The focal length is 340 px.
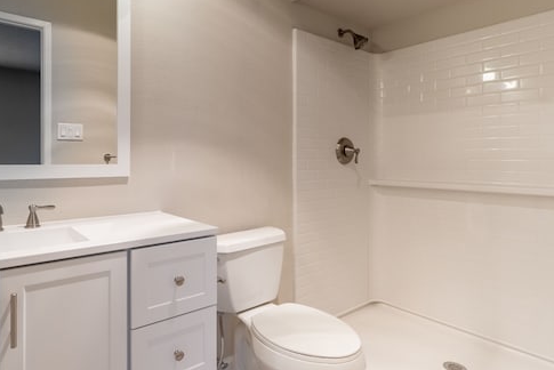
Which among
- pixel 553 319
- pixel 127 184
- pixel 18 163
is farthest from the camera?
pixel 553 319

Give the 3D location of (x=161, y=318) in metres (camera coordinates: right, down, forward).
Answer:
(-0.35, 0.40, 1.02)

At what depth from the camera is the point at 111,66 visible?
1.31 metres

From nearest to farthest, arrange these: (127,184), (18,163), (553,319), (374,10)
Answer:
(18,163)
(127,184)
(553,319)
(374,10)

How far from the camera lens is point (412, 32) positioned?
7.79 feet

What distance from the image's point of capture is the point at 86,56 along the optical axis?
1270 mm

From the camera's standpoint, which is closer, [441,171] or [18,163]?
[18,163]

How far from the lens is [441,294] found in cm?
230

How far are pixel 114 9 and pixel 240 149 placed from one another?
0.81 meters

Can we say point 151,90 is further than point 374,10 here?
No

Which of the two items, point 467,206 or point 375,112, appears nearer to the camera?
point 467,206

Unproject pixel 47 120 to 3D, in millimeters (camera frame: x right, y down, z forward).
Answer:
(-828, -233, 1200)

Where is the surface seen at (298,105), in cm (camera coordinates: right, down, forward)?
(13, -47, 203)

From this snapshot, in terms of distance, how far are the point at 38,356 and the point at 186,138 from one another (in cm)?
97

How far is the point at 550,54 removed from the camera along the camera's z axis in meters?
1.84

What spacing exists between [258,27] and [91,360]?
164 cm

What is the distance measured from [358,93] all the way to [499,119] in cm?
86

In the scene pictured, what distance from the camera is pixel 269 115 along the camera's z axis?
1884 mm

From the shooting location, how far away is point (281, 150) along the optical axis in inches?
77.2

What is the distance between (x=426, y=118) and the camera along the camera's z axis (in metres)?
2.34

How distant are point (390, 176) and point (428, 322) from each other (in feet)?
3.30

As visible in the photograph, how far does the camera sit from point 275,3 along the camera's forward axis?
6.23 feet

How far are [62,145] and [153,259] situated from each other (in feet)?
1.99
